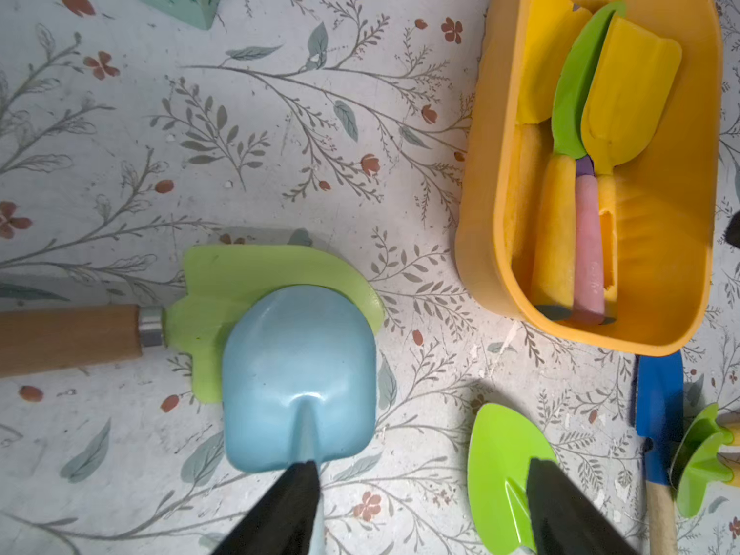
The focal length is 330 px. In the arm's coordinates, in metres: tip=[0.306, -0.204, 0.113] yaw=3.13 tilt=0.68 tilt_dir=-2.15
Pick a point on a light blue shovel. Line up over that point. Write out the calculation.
Light blue shovel: at (300, 376)
Going straight down, the gripper lands at: (354, 409)
Error right in the image ~ -0.027 m
Error up in the image ~ 0.018 m
Image right, in the arm's axes = (cos(yaw), sin(yaw)) = (cos(3.13), sin(3.13)) = (-1.000, 0.012)
Image up, in the arm's axes = (-sin(yaw), cos(yaw)) = (-0.012, -1.000)
Move = error right * image right + error up * image up = -0.027 * (-1.000, 0.012) + 0.018 * (-0.012, -1.000) = (0.027, -0.018) m
Goal = tip + move = (0.306, -0.204) + (0.027, -0.018) = (0.333, -0.222) m
Distance to move = sqrt(0.027**2 + (-0.018)**2) = 0.032 m
Lined up already (within 0.02 m)? 0.032 >= 0.02, so no
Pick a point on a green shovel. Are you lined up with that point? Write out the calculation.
Green shovel: at (497, 477)
Going straight down, the gripper lands at: (354, 409)
Error right in the image ~ 0.097 m
Error up in the image ~ -0.053 m
Image right, in the arm's axes = (cos(yaw), sin(yaw)) = (cos(3.13), sin(3.13)) = (-1.000, 0.012)
Image up, in the arm's axes = (-sin(yaw), cos(yaw)) = (-0.012, -1.000)
Move = error right * image right + error up * image up = 0.097 * (-1.000, 0.012) + (-0.053) * (-0.012, -1.000) = (-0.096, 0.054) m
Goal = tip + move = (0.306, -0.204) + (-0.096, 0.054) = (0.210, -0.150) m
Distance to move = sqrt((-0.096)**2 + 0.054**2) = 0.110 m
Lined up (within 0.02 m)? 0.110 >= 0.02, so no
